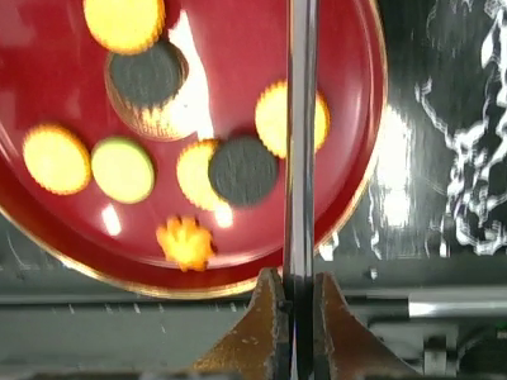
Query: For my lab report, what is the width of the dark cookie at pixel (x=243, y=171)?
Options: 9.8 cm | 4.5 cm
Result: 4.5 cm
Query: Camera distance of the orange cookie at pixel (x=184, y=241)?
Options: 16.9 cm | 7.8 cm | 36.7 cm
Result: 36.7 cm
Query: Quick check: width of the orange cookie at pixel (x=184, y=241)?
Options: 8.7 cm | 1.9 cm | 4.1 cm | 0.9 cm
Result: 4.1 cm
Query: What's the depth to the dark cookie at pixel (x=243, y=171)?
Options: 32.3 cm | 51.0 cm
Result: 32.3 cm
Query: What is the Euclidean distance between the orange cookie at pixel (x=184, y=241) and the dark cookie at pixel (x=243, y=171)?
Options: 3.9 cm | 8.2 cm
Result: 8.2 cm
